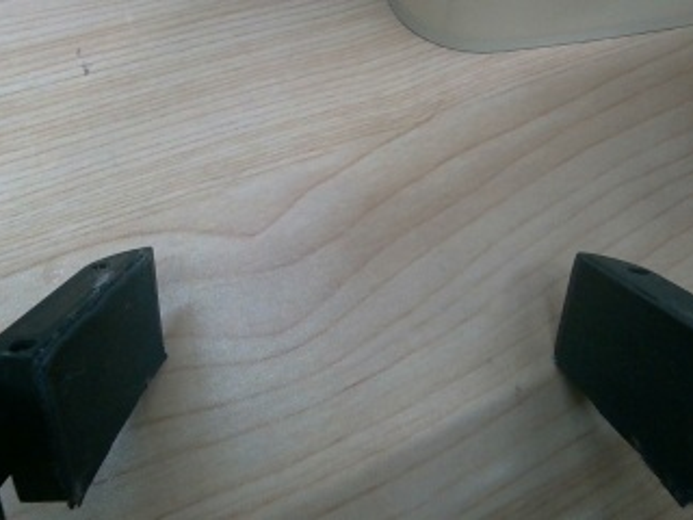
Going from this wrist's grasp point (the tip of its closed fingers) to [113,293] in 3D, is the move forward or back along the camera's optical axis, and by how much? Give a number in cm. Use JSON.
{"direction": "back", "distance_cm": 4.1}

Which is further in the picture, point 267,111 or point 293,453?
point 267,111

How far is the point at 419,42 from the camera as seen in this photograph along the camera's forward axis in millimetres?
153

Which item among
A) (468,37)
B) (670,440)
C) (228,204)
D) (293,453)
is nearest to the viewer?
(670,440)

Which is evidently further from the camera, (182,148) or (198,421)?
(182,148)

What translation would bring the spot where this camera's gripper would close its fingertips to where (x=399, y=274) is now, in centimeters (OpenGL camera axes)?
(1.1, 0.4, -0.3)

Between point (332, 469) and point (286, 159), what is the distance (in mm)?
80

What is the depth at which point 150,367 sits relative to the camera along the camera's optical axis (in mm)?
89

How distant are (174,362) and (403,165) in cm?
7.9

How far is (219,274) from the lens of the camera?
0.113m

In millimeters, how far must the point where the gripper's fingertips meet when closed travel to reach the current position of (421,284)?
16

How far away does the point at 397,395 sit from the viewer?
104mm

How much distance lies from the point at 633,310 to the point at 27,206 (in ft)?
0.451

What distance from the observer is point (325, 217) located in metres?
0.122

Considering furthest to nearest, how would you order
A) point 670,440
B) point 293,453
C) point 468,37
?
1. point 468,37
2. point 293,453
3. point 670,440

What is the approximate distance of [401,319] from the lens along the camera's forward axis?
111mm

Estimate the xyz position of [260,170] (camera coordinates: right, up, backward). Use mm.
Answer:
(-24, 25, -128)

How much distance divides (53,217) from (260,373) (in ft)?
0.227

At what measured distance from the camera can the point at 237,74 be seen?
0.143 m

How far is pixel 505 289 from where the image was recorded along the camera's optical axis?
116mm

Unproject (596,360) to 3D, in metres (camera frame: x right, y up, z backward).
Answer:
(0.044, -0.018, -0.085)

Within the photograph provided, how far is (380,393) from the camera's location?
0.104 meters

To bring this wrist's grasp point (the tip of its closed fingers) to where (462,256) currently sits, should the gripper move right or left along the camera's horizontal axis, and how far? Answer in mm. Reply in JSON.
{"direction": "right", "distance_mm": 27}

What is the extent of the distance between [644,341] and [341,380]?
57 millimetres

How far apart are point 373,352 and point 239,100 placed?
8.4 cm

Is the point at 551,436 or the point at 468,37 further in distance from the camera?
the point at 468,37

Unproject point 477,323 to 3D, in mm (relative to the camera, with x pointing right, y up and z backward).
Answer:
(30, -15, -112)
